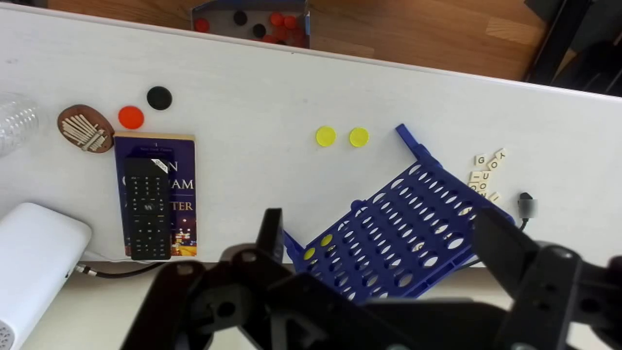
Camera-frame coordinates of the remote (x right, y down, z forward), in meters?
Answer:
-0.246, 0.046, 0.531
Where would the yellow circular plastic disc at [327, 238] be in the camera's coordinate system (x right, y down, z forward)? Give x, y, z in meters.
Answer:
0.021, 0.093, 0.540
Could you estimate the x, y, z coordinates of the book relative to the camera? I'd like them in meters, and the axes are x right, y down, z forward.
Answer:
-0.249, -0.047, 0.517
